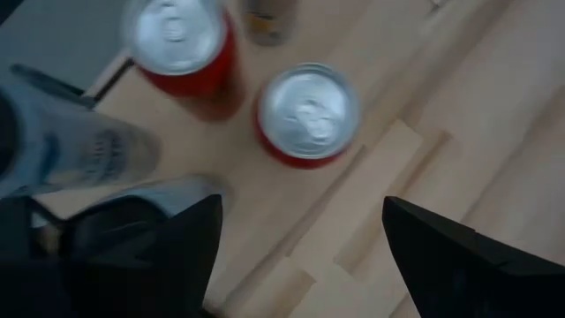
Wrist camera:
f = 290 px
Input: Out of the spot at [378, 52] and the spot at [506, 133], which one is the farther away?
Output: the spot at [506, 133]
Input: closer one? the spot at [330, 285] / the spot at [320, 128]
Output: the spot at [320, 128]
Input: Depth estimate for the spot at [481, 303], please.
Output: 63 mm
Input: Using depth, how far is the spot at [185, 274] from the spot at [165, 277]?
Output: 11 mm
